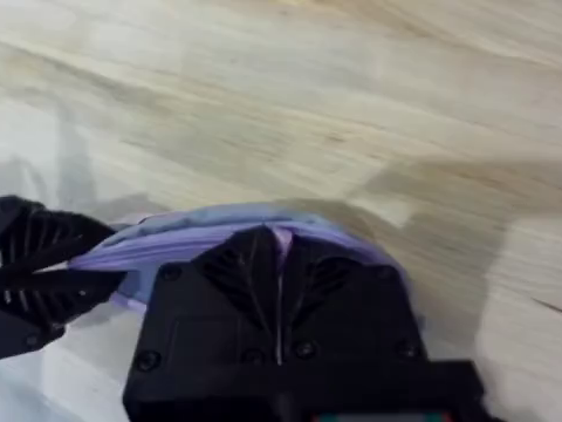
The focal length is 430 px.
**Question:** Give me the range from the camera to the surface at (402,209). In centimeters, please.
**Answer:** 28.8 centimeters

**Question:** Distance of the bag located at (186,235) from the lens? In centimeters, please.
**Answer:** 22.4 centimeters

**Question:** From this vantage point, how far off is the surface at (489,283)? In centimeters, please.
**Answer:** 27.2 centimeters

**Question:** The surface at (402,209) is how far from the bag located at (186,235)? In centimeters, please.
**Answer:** 14.6 centimeters

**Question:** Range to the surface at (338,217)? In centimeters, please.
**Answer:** 29.9 centimeters

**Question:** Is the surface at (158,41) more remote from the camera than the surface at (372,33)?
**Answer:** yes

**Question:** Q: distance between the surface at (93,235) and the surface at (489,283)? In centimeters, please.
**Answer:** 24.6 centimeters

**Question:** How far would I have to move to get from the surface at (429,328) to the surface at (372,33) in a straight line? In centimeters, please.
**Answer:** 20.3 centimeters

